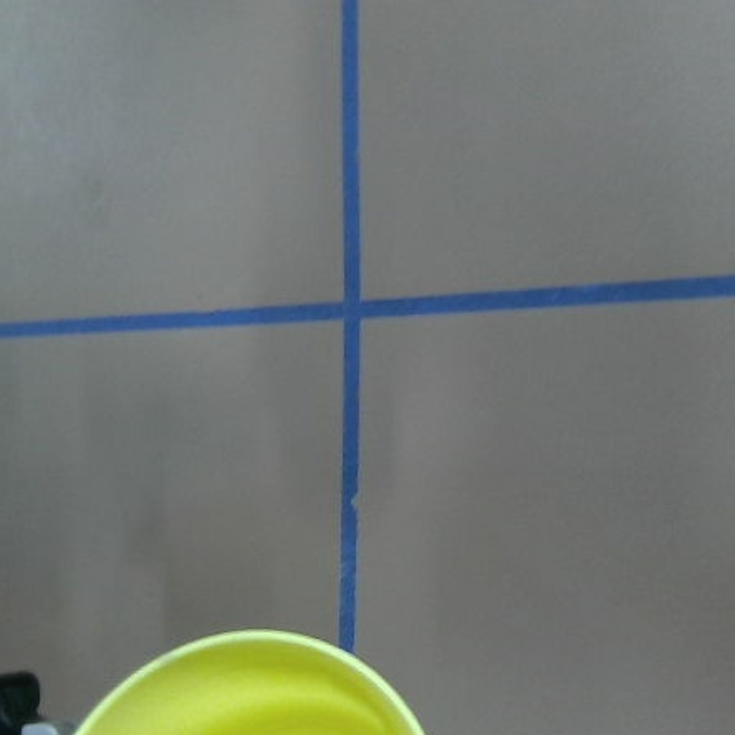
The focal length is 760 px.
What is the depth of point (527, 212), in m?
0.390
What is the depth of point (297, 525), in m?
0.429
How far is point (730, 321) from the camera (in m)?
0.353
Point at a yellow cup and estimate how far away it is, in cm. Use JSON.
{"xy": [239, 712], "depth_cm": 21.4}
